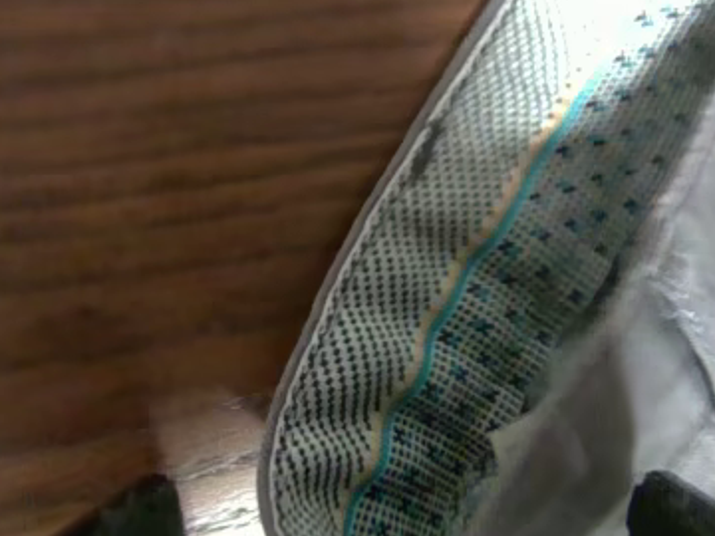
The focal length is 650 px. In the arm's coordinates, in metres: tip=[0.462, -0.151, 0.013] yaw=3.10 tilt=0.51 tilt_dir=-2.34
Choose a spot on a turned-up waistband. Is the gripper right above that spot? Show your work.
Turned-up waistband: at (461, 318)
Where the gripper would land: (365, 462)
Offset right in the image ~ 0.018 m
Offset up in the image ~ 0.025 m
Image right, in the arm's axes = (cos(yaw), sin(yaw)) = (cos(3.10), sin(3.10)) = (-0.999, 0.042)
Image up, in the arm's axes = (-sin(yaw), cos(yaw)) = (-0.042, -0.999)
Move = offset right * image right + offset up * image up = 0.018 * (-0.999, 0.042) + 0.025 * (-0.042, -0.999) = (-0.019, -0.024) m
Goal = tip + move = (0.462, -0.151) + (-0.019, -0.024) = (0.443, -0.175) m
Distance to move = sqrt((-0.019)**2 + (-0.024)**2) = 0.031 m
Lined up (within 0.02 m)? 0.031 >= 0.02, so no
